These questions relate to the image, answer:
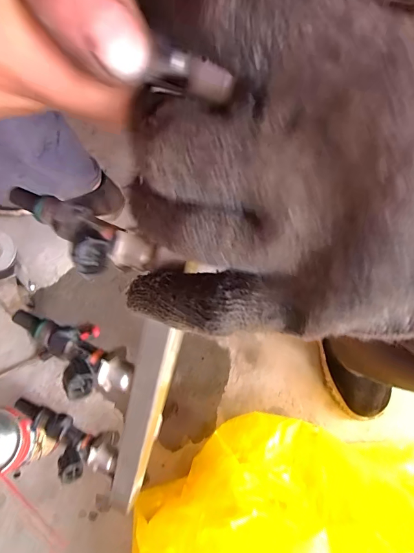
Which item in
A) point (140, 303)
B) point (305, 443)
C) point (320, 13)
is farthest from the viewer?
point (305, 443)

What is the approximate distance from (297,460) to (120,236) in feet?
1.427

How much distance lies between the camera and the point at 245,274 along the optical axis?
0.393 feet

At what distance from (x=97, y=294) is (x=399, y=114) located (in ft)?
1.776

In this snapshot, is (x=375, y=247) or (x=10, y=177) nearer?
(x=375, y=247)

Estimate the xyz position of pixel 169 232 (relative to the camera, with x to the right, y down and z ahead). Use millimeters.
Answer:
(-11, -13, 107)

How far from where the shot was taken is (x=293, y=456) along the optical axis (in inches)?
18.51

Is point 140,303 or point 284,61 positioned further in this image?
point 140,303

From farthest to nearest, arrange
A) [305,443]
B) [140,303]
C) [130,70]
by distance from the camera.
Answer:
[305,443] > [140,303] > [130,70]

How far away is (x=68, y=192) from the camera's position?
0.525 meters

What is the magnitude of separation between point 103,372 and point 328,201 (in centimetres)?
14.8

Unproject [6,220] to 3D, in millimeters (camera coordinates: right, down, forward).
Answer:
(-330, -92, 596)

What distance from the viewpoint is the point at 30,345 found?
0.531 metres

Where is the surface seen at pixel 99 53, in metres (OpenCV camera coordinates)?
(-0.029, -0.060, 0.097)

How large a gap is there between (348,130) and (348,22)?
0.070 ft

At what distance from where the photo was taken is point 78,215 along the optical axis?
16.1 cm

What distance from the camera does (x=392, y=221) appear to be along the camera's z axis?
0.081m

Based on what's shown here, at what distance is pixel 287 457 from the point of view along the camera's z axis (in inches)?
18.58

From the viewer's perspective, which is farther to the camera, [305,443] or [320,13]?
[305,443]

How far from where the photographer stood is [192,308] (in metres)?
0.125

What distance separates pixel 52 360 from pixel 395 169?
1.763 ft

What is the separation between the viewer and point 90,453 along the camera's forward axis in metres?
0.227

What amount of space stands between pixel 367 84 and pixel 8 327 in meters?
0.575
